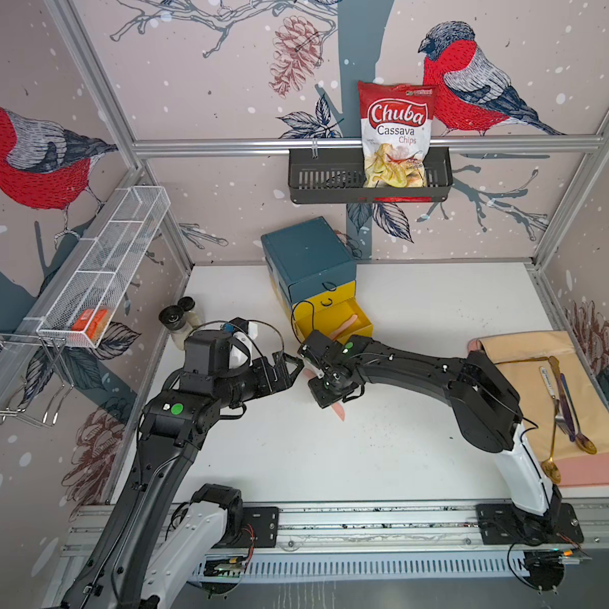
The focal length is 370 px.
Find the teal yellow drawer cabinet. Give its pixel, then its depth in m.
(311, 269), 0.907 m
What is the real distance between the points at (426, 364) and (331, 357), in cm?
20.5
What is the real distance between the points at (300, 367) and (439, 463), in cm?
40.8
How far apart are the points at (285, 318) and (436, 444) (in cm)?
52.5
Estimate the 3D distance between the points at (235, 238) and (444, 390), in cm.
90.4
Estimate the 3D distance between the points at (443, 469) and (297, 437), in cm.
33.9
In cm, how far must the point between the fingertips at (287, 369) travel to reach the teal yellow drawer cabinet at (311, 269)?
27.5
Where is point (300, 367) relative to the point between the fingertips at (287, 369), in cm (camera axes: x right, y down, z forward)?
3.1, -1.2, -4.2
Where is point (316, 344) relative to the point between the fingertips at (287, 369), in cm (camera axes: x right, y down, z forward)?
5.8, -5.1, -1.0
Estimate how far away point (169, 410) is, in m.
0.49
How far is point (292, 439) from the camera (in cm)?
86.7
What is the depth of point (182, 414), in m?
0.48
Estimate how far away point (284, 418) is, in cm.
88.0
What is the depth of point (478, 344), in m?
1.02
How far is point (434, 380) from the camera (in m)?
0.55
